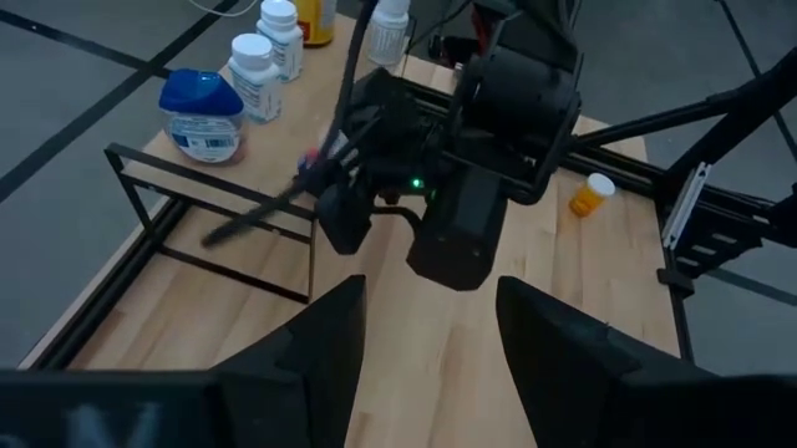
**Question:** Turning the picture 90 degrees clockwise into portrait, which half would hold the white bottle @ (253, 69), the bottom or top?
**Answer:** top

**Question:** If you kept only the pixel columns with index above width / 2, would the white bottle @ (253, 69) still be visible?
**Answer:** no

